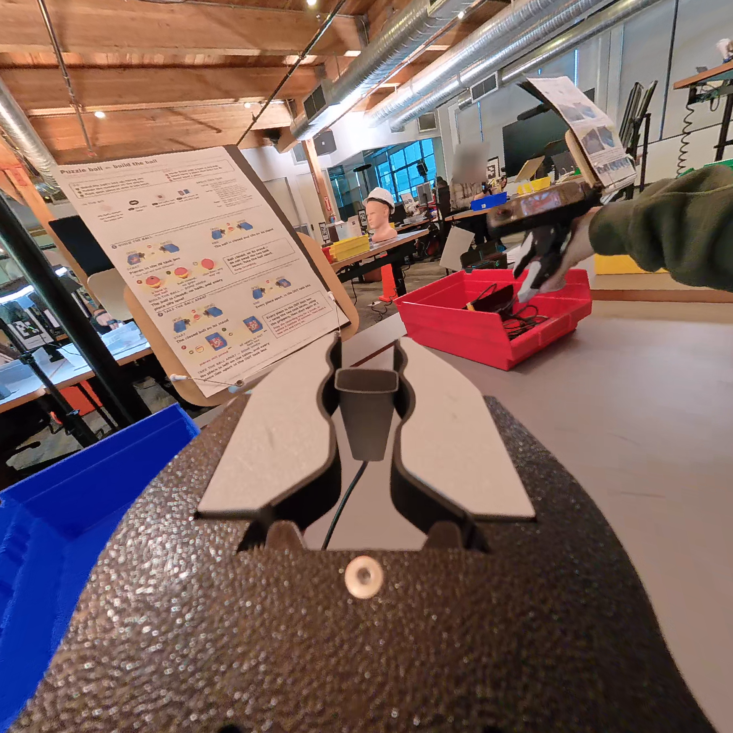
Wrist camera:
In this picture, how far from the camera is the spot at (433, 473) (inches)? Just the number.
2.8
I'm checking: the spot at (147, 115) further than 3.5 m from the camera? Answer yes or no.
yes
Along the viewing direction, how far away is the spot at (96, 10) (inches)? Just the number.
113.4
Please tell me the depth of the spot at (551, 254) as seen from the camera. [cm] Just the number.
43.1
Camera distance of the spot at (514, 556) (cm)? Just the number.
5.5
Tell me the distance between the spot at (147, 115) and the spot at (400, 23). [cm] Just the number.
414.7
